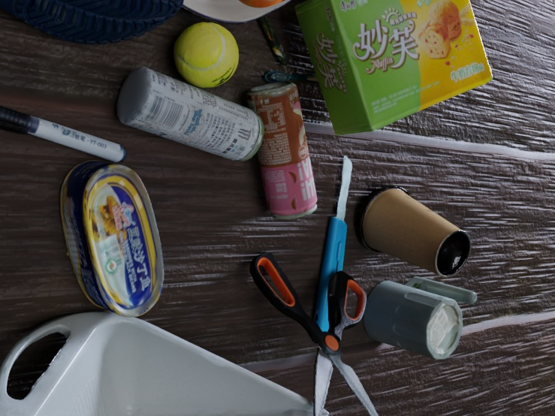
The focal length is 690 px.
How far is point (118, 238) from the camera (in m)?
0.621
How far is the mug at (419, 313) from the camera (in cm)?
91.9
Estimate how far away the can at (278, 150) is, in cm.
77.1
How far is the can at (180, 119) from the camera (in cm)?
69.1
